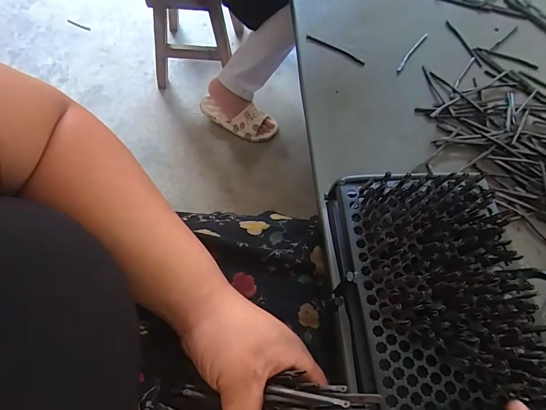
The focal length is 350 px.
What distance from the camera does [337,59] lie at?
1.660ft

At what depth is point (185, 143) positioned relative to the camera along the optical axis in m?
0.990

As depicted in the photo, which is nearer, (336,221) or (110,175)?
(110,175)

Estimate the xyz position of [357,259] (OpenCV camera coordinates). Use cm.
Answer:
(7.1, 4.6, 29.2)

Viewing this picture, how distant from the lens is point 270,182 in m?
0.971

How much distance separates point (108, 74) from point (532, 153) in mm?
1135

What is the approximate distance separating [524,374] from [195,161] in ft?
2.878

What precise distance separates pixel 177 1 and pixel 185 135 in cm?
34.2

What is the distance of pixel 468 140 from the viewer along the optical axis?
44.7cm

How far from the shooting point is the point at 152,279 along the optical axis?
0.871ft

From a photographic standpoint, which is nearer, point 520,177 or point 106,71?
point 520,177

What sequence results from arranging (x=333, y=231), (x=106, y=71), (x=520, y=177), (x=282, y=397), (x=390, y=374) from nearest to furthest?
(x=282, y=397), (x=390, y=374), (x=333, y=231), (x=520, y=177), (x=106, y=71)

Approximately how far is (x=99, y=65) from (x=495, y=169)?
1.146 metres

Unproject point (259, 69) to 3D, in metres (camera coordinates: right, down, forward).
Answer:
(-0.038, -0.370, 0.947)

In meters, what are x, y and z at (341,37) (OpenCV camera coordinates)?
(0.103, -0.251, 0.518)

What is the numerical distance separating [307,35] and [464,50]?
0.797 feet

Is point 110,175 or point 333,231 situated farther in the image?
point 333,231

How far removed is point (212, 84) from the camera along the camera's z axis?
1.005 m

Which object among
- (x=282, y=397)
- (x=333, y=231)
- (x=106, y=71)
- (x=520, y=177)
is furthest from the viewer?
(x=106, y=71)

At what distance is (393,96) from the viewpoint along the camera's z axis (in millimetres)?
481

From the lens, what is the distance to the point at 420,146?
17.59 inches

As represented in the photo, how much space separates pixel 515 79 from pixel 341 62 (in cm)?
25.5

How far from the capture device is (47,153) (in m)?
0.257
